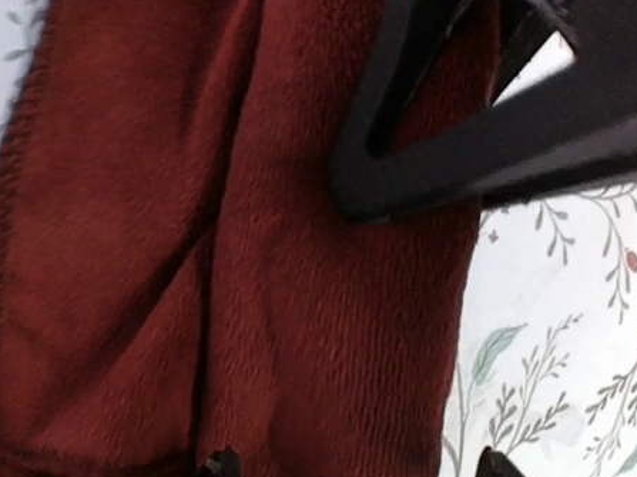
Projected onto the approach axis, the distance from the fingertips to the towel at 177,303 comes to 3.9 centimetres.
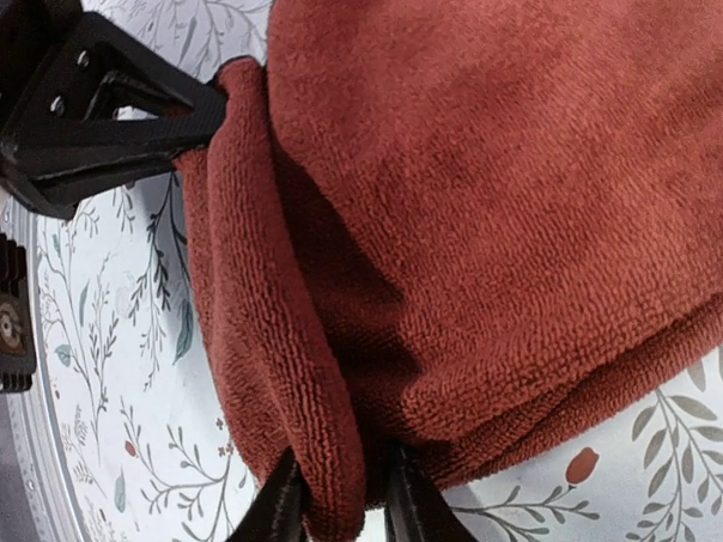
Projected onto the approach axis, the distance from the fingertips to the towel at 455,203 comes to 2.8 centimetres.
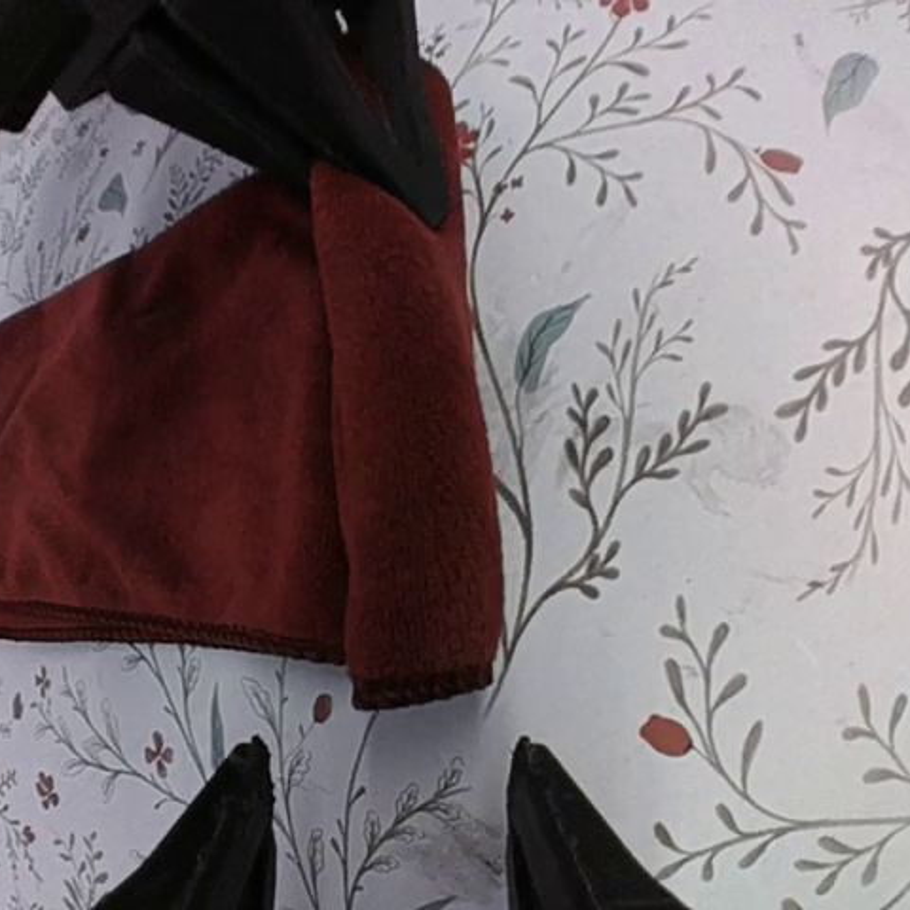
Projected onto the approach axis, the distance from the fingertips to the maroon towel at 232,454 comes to 9.3 centimetres.
